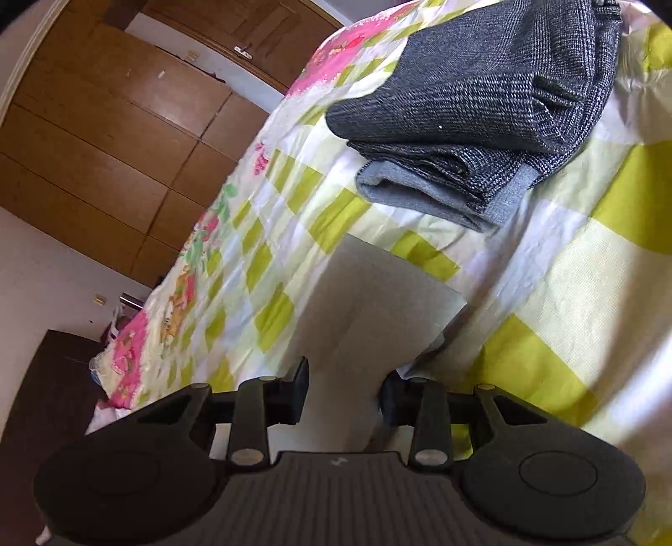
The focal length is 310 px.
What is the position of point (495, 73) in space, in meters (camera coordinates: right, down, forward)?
(0.064, -0.088, 0.092)

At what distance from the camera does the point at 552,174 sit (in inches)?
5.02

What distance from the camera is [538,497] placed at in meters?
0.038

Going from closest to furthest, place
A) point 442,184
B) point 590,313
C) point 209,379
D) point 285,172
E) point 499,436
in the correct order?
point 499,436, point 590,313, point 442,184, point 209,379, point 285,172

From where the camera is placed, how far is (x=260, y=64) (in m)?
2.142

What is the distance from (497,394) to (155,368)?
88.8cm

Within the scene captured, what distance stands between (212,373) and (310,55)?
2.907 m

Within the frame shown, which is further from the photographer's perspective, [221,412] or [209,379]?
[209,379]

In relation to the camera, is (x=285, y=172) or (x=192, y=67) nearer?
(x=285, y=172)

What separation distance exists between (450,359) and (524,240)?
0.214 feet

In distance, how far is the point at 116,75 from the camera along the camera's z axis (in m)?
1.370

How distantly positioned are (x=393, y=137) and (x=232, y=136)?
2225mm

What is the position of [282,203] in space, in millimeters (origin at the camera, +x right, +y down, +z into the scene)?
(-75, -118, 406)

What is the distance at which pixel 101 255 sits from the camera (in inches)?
79.82

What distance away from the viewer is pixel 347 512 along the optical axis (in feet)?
0.138

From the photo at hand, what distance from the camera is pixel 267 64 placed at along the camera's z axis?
2161 mm

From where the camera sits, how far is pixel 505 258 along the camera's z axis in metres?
0.133

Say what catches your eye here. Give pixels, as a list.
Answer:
- pants (379, 302)
